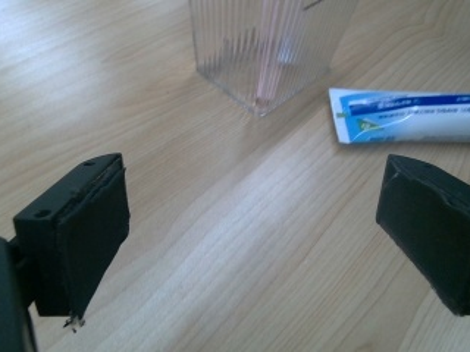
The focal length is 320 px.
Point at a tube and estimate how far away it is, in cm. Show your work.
Position in the image: (439, 116)
Edges: (436, 93), (436, 141)
Size in the image = 141 − 93 = 48 px
Actual size ≈ 3.7 cm
Distance from the camera = focal length × actual size ÷ size in the image = 320 × 3.7 ÷ 48 = 24.7 cm
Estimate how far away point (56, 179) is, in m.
0.213
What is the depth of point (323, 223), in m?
0.207
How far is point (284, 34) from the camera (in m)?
0.198
